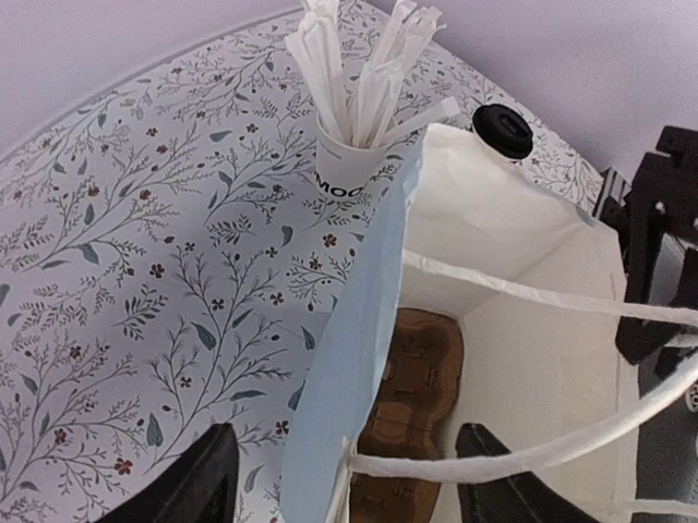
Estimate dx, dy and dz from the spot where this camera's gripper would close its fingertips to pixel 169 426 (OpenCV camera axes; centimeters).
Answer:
(-16.7, 11.0, 20.7)

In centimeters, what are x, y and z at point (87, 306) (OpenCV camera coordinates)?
(-27.6, 5.4, 32.9)

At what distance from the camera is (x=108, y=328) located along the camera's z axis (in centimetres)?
32.6

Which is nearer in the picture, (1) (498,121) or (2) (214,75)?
(1) (498,121)

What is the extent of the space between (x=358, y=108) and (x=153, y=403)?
0.329 metres

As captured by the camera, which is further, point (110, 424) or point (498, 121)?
point (498, 121)

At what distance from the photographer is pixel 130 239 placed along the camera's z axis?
374 mm

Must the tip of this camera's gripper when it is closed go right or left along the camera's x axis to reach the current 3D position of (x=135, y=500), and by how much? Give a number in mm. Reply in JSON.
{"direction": "left", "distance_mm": 41}

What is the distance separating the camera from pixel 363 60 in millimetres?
611

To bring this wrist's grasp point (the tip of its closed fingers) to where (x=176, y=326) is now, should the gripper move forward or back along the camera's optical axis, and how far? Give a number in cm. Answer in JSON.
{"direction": "forward", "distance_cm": 25.2}

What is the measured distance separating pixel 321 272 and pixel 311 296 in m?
0.030

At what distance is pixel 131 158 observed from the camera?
421 mm

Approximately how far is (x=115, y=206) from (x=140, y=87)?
229 mm

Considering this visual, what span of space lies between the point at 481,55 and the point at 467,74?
97 millimetres

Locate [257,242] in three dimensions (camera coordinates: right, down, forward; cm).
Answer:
(-9.8, -1.5, 40.7)

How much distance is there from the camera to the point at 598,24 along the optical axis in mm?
494

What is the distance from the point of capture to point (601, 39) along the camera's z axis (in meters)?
0.511

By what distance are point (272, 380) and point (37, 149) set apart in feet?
1.532

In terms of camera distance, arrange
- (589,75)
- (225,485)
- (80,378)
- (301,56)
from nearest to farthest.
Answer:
(225,485) → (301,56) → (80,378) → (589,75)

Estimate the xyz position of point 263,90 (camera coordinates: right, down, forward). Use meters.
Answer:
(-0.126, -0.252, 0.520)

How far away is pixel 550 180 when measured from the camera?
1.890ft

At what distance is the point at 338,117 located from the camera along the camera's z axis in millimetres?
341

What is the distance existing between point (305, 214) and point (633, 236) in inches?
13.92

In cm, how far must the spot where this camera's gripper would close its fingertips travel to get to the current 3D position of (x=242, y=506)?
27.8

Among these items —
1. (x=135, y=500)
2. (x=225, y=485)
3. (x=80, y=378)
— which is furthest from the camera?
(x=80, y=378)

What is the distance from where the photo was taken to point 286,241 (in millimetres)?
415

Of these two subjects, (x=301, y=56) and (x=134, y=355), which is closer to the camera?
(x=301, y=56)
